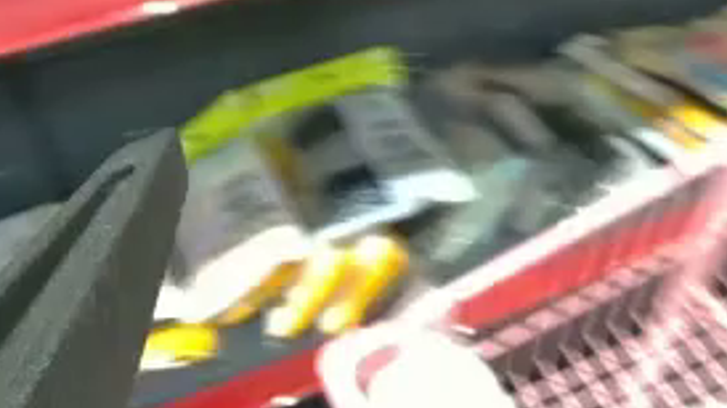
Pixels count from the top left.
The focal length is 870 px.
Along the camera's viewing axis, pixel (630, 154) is 87cm out.
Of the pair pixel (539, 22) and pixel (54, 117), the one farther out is pixel (539, 22).
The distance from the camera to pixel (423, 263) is 80cm.
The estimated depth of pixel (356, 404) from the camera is 51cm.
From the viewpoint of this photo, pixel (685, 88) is 93cm away.
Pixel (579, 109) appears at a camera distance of 91cm.
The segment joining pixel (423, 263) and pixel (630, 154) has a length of 25cm.
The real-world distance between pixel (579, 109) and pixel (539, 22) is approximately 13cm.
